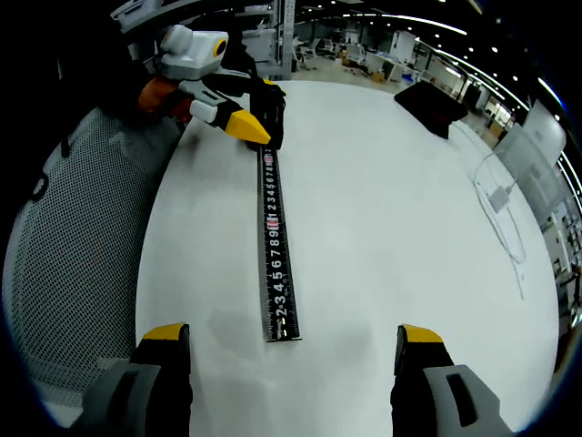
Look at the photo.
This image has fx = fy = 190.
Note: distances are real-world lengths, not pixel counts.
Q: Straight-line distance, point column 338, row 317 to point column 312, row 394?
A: 72 mm
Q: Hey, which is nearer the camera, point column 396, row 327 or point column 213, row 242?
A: point column 396, row 327
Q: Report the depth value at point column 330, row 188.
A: 220 mm
